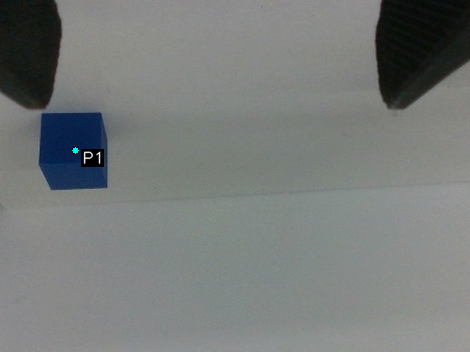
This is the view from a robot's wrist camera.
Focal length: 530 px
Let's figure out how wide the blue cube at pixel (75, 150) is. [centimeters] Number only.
5.3

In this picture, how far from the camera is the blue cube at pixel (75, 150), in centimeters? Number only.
44.7

